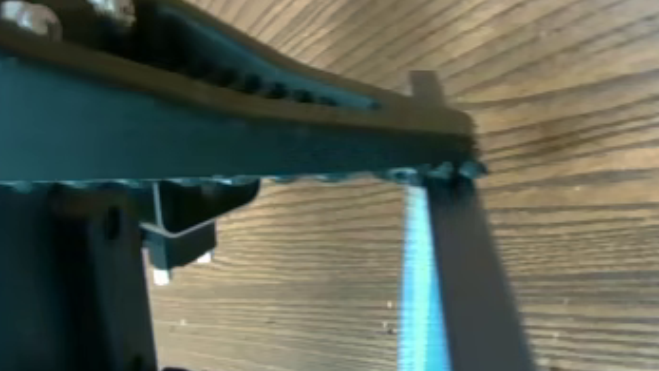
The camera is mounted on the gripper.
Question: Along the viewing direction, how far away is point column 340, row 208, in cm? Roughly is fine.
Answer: approximately 31 centimeters

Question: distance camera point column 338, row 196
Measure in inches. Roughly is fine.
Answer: approximately 12 inches

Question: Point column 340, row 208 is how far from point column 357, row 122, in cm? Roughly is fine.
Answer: approximately 23 centimeters

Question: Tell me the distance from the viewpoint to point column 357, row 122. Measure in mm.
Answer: approximately 90 millimeters

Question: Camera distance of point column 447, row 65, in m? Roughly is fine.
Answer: approximately 0.26 meters

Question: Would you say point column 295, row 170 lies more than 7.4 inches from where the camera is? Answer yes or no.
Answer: no

